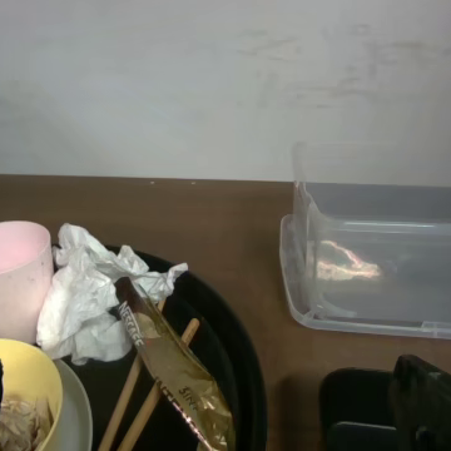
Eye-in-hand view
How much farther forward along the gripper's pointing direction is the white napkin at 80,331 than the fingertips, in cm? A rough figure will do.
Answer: 18 cm
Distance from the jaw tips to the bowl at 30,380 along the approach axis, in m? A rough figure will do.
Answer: 0.12 m
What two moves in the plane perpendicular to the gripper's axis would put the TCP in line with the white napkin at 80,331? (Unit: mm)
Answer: 88 mm to the left, then 135 mm down
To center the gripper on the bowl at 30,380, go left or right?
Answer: left
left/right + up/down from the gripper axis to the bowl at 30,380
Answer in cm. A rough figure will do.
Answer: 10 cm to the left, then 13 cm down
